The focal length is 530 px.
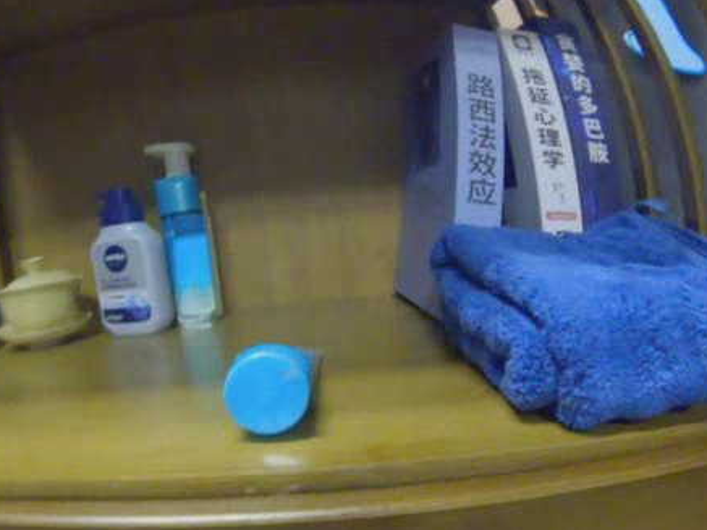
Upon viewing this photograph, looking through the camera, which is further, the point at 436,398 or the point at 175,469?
the point at 436,398

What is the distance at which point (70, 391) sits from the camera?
252 mm

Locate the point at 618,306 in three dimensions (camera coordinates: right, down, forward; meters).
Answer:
(0.097, 0.010, 0.176)

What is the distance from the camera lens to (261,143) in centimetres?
50.7

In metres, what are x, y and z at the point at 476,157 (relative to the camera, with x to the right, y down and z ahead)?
(0.088, -0.090, 0.362)

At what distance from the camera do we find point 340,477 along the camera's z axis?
0.153m

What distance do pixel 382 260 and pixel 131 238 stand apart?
23.9 centimetres

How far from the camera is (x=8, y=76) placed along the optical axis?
462 mm

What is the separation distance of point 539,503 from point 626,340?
71 mm

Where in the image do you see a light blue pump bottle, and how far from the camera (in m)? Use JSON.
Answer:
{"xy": [186, 236], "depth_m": 0.424}

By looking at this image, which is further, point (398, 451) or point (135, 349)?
point (135, 349)

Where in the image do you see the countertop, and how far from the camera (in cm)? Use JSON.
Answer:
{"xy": [83, 425], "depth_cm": 19.8}

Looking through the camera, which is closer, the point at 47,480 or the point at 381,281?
the point at 47,480

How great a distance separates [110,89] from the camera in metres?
0.482

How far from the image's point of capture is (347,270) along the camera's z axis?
52.3 cm

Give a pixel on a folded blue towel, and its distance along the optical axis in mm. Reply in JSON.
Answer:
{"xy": [625, 312], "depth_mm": 174}

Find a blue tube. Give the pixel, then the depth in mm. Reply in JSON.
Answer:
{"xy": [272, 386], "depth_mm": 179}

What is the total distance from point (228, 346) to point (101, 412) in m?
0.129

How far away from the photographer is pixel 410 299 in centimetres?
47.2

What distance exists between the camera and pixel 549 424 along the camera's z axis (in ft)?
0.597

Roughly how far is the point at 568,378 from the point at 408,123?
15.87 inches
